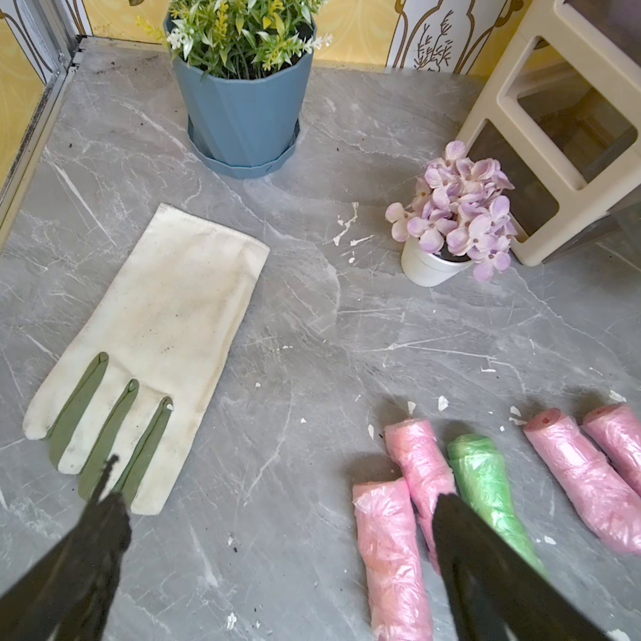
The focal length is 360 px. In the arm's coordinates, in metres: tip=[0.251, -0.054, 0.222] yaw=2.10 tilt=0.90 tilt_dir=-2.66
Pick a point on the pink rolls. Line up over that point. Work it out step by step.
Pink rolls: at (391, 555)
Going straight down, the gripper lands at: (262, 496)
Gap right in the image ≈ 0.090 m
Gap up in the image ≈ -0.034 m
Image right, in the arm's axes = (cos(yaw), sin(yaw)) = (cos(2.10), sin(2.10)) = (-0.505, 0.863)
Image up, in the arm's axes = (-sin(yaw), cos(yaw)) = (-0.863, -0.505)
Move = gap right * image right + gap up * image up = 0.090 * (-0.505, 0.863) + (-0.034) * (-0.863, -0.505) = (-0.016, 0.095) m
New position = tip + move = (0.251, -0.054) + (-0.016, 0.095) = (0.235, 0.041) m
Distance to move = sqrt((-0.016)^2 + 0.095^2) = 0.096 m
Lined up before moving (within 0.02 m)? 0.096 >= 0.02, so no
